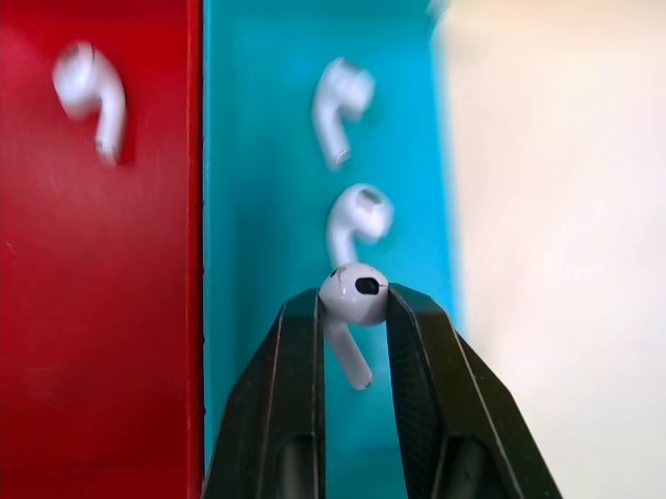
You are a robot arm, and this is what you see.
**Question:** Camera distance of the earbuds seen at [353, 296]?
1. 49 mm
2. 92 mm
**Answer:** 2.

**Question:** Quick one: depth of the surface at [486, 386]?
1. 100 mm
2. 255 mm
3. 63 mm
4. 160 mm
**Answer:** 3.

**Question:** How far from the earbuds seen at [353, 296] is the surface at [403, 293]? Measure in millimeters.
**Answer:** 11 mm.

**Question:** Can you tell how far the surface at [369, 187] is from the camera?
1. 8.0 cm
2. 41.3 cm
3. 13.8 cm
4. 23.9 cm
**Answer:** 3.

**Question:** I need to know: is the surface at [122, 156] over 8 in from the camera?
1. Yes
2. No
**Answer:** 2.

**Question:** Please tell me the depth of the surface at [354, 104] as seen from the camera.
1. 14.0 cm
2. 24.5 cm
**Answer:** 1.

